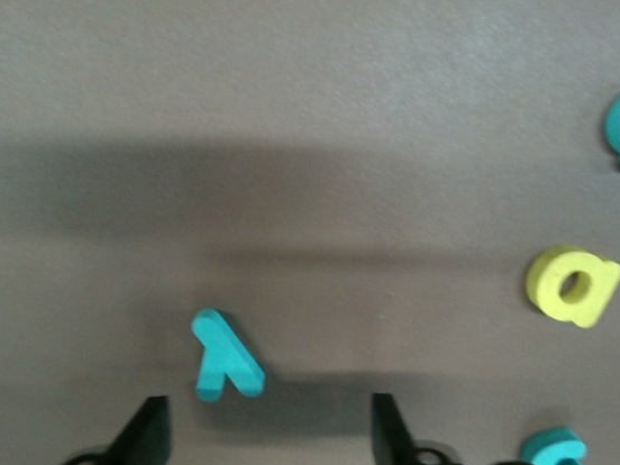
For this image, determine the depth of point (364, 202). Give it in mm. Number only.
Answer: 142
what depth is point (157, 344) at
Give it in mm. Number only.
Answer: 153
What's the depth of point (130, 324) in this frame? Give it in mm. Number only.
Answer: 151
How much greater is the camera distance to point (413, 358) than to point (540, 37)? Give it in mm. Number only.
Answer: 24
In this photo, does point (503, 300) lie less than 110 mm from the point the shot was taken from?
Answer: nope
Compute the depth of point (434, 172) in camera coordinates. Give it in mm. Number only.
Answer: 140
